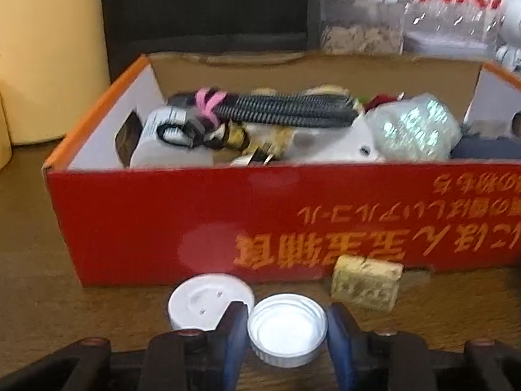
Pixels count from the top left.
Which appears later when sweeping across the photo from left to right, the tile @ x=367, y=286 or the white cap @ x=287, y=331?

the tile

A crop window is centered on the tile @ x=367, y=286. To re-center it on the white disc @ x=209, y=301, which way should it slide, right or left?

left

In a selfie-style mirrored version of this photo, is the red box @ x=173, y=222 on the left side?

no

